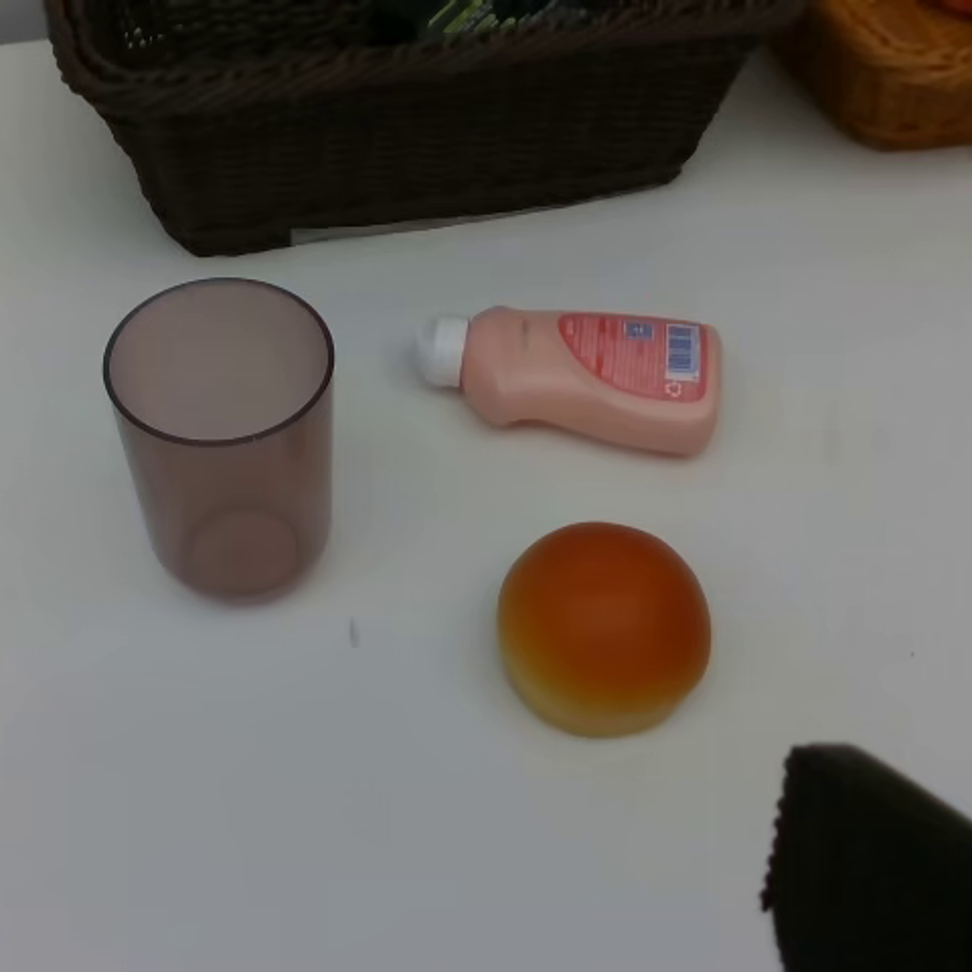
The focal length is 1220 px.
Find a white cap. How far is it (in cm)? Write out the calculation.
Position in the image: (442, 339)
Edges: (436, 383), (445, 317)
Size in the image = sqrt((445 - 436)^2 + (383 - 317)^2) = 67 px
Real size ≈ 2.6 cm
Depth = focal length * real size / size in the image = 1220 * 2.6 / 67 = 47.3 cm
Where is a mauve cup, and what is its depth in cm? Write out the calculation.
Position in the image: (217, 369)
Edges: (218, 280), (218, 596)
Size in the image = 596 - 280 = 316 px
Real size ≈ 10.7 cm
Depth = focal length * real size / size in the image = 1220 * 10.7 / 316 = 41.3 cm
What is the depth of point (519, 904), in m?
0.368
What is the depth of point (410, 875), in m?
0.372
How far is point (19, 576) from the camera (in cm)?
43.6
